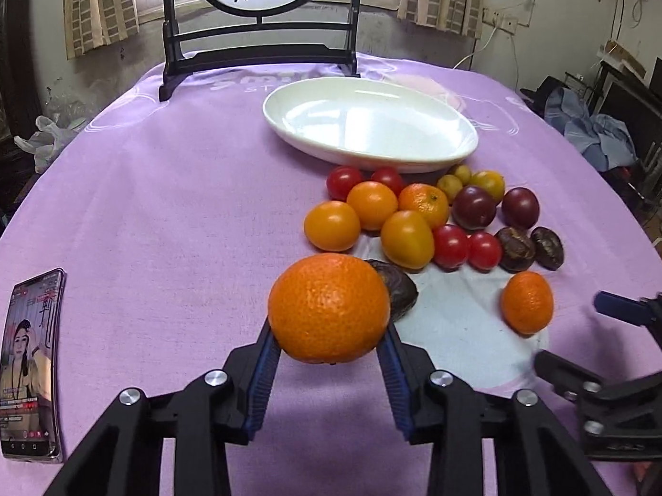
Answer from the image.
**Question:** Is the tangerine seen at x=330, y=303 narrow enough for gripper fingers that max out at 0.9 in?
**Answer:** No.

**Question:** Should the white plate seen at x=344, y=120 go down or up in the frame in order to reach the tangerine?
**Answer:** Down.

**Question:** The tangerine stays put while the white plate seen at x=344, y=120 is moved to it. Is that move closer to the camera or farther from the camera?
**Answer:** Closer.

